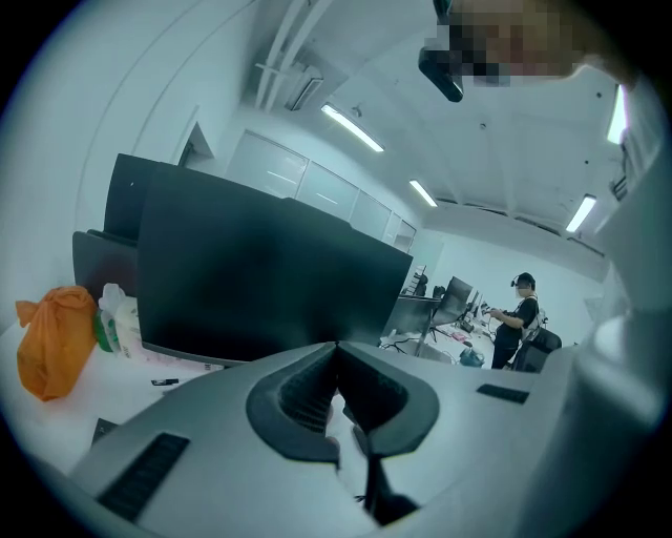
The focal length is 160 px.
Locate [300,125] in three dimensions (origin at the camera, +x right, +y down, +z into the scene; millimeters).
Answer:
(-605, -2443, 2199)

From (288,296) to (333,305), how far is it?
9.3cm

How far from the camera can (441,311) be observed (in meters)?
0.94

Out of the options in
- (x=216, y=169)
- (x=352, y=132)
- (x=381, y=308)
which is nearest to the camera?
(x=381, y=308)

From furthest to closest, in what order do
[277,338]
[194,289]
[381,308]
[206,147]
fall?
[206,147] > [381,308] > [277,338] > [194,289]

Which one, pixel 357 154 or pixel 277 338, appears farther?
pixel 357 154

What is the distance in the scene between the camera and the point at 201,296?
7.95 inches

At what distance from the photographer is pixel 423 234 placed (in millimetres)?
4677

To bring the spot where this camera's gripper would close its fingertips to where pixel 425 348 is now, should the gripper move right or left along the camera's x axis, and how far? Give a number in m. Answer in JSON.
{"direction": "right", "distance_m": 0.516}

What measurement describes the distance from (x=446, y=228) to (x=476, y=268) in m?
1.46

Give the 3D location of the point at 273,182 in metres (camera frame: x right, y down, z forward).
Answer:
(-1.019, -1.374, 2.337)

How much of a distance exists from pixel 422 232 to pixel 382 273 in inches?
206.68

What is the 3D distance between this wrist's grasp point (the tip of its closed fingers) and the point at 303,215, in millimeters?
197

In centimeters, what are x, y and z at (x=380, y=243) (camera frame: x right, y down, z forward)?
(9.4, -4.7, 32.3)

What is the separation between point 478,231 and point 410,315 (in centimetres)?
447.6

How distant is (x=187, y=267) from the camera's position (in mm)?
184

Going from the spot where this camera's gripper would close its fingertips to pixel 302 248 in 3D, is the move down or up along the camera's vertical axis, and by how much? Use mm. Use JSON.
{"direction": "up", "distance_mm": 82}

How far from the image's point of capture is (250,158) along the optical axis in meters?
2.03

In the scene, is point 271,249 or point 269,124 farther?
point 269,124

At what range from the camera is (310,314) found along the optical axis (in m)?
0.29

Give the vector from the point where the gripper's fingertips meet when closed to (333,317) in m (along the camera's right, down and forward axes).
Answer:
(-0.013, 0.054, 0.209)

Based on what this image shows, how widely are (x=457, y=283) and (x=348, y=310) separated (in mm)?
983

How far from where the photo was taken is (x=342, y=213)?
10.374 ft

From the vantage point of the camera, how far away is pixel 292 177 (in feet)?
8.06

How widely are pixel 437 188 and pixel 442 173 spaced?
3.992ft

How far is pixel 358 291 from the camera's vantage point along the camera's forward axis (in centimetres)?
32.9

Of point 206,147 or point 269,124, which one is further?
point 269,124
